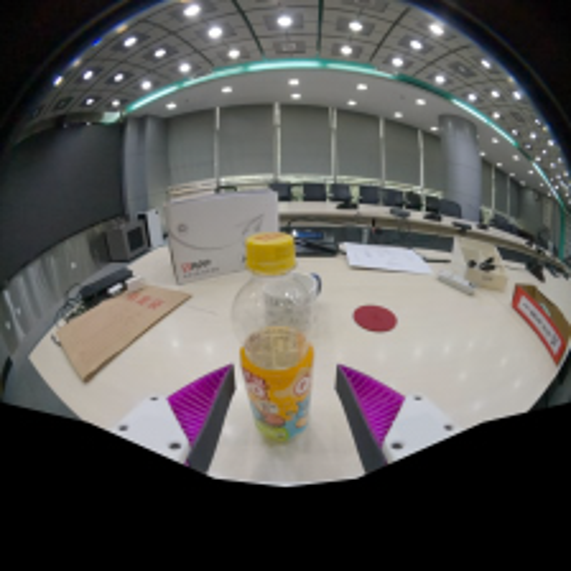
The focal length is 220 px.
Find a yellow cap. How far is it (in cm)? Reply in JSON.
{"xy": [271, 256], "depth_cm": 12.5}
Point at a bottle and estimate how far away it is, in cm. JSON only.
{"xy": [276, 340], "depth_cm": 13.5}
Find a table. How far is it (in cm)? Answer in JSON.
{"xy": [434, 363], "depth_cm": 28.3}
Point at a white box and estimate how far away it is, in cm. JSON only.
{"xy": [217, 233], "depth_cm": 56.0}
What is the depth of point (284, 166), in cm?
463.9
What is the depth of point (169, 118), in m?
3.646
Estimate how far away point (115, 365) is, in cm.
28.1
